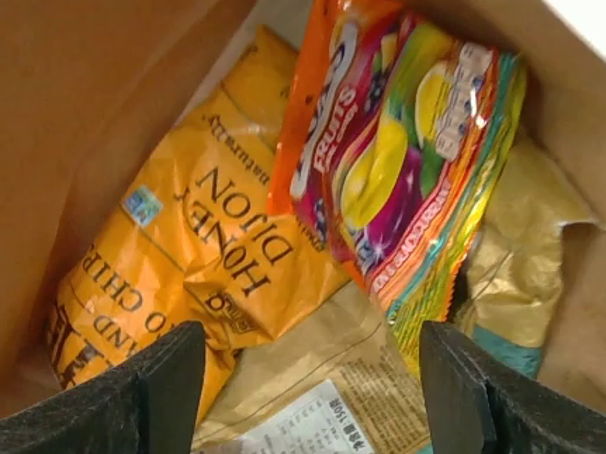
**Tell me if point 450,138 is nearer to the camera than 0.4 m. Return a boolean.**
true

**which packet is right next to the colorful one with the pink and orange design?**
the honey dijon one

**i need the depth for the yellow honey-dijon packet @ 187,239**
about 0.326 m

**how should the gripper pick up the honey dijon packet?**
gently, without crushing what's inside

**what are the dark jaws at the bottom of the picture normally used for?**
they're used for gripping and picking things up.

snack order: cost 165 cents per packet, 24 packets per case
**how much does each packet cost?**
165 cents

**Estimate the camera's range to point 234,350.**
about 0.309 m

